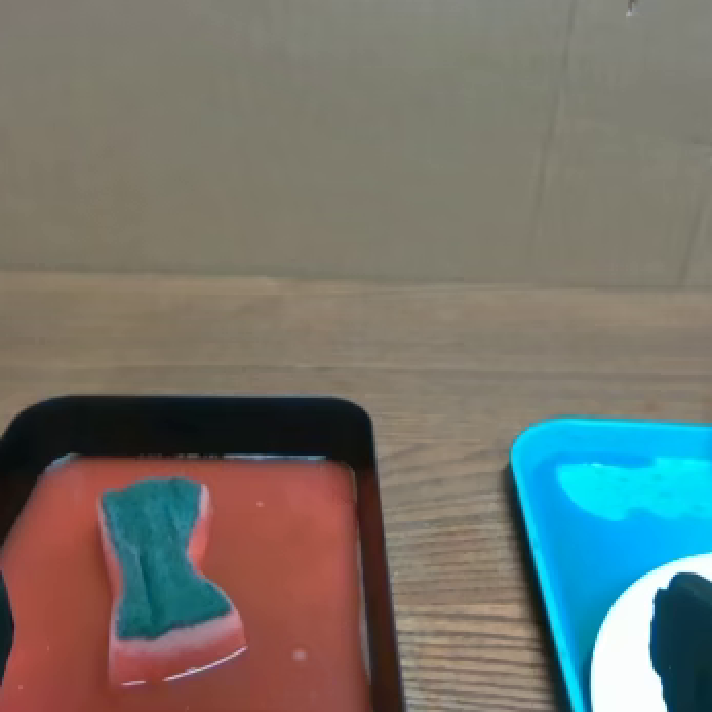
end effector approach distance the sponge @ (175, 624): 11 cm
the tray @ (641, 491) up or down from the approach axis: down
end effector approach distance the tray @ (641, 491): 23 cm
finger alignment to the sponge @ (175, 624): 6 cm left, then 13 cm down
